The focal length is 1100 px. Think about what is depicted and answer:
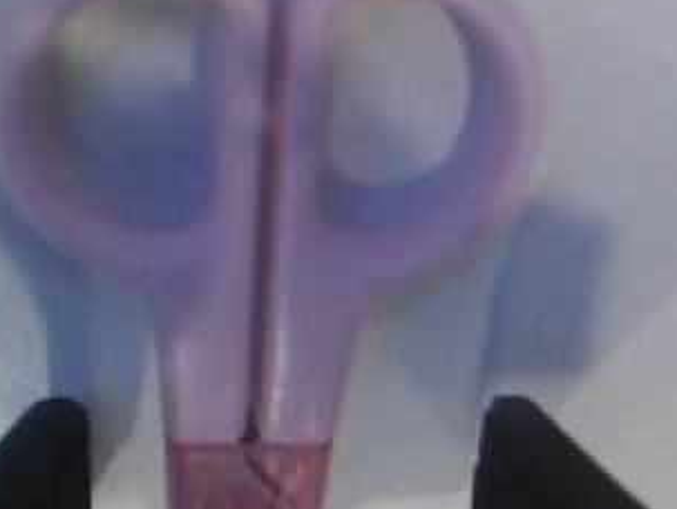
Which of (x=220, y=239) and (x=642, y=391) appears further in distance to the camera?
(x=642, y=391)

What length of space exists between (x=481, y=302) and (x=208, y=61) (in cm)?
4.2

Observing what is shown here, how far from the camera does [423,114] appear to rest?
0.112m

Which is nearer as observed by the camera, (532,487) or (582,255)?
(532,487)

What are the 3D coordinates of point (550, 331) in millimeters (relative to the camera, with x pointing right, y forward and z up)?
(24, 128, -9)

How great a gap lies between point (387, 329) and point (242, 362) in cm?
1.8

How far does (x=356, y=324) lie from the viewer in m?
0.119

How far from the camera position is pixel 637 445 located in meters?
0.138

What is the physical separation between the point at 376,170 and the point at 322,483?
37mm

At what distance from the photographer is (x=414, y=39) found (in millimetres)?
108

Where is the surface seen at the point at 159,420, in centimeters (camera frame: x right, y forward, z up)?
(-2.1, 12.8, -1.9)

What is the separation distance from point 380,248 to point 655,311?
0.114 feet

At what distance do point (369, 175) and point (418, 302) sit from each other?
1.7cm

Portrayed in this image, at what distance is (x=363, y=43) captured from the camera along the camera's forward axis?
0.108 m

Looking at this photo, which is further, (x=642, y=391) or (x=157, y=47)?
(x=642, y=391)

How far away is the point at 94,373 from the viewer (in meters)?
0.124

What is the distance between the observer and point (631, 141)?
117mm

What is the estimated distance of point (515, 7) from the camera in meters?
0.108

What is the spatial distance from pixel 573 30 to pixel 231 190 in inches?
1.48

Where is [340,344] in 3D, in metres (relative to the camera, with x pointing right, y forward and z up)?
(0.000, 0.118, -0.010)

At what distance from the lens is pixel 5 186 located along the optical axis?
109mm
